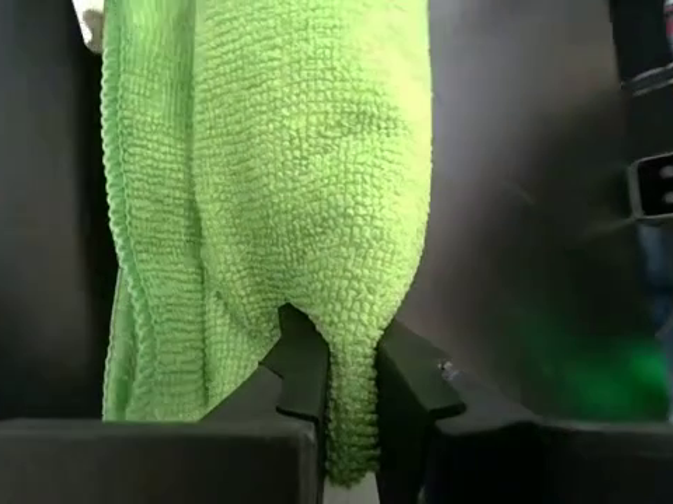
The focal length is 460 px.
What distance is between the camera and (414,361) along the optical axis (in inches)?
3.04

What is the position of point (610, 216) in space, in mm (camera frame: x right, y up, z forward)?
(189, 25, 330)

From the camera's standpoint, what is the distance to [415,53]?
107 millimetres

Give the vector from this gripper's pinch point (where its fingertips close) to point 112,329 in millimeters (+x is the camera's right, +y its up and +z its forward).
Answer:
(-58, 0, 0)

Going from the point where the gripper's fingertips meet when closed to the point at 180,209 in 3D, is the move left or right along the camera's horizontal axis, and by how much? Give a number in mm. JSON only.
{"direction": "left", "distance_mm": 41}

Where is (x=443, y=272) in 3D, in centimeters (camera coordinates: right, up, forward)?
(4.8, -0.9, 21.1)

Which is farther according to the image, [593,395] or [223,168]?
[593,395]

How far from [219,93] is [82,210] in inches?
2.29

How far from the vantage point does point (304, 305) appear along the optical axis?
0.302 ft

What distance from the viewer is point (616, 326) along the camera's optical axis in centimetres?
30.3

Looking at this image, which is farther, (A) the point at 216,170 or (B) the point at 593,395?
(B) the point at 593,395

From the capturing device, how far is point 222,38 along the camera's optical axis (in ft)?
0.32

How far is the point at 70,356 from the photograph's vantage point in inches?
4.53

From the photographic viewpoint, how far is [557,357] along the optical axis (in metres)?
0.25

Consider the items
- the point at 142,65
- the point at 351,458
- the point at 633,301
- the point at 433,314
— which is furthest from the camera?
the point at 633,301

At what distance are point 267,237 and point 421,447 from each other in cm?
5.1

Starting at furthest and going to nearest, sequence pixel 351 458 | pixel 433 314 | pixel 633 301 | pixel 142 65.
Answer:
1. pixel 633 301
2. pixel 433 314
3. pixel 142 65
4. pixel 351 458

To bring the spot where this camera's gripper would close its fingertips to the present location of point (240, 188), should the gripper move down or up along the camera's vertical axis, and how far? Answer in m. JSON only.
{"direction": "up", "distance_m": 0.034}

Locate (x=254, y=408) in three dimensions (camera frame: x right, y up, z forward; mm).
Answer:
(-11, -21, 60)

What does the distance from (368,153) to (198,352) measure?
0.206ft

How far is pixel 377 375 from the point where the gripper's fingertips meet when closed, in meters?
0.03

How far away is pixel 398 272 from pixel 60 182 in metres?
0.10

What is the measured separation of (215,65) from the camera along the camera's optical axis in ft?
0.33

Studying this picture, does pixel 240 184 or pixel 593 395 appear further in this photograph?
pixel 593 395

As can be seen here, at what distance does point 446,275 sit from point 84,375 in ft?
0.50

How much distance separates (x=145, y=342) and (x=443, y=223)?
0.497 ft

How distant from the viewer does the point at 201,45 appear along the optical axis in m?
0.10
